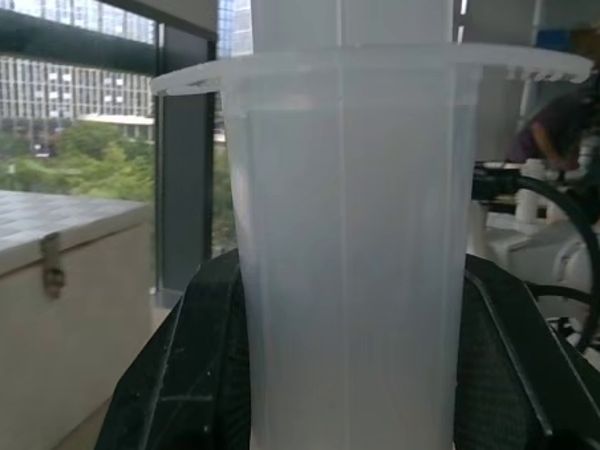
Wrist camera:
If you stretched a string from the surface at <434, 60> straight to the surface at <432, 382>, how long would it be?
Answer:
1.8 inches
How much distance separates the camera from the surface at <432, 382>?
Answer:
3.0 inches
Tell me how far into the scene the surface at <219, 280> sits, measured from the camera.
Answer:
3.1 inches
How far apart, point to point, are the surface at <469, 121> and the surface at <219, 280>?
Answer:
1.7 inches
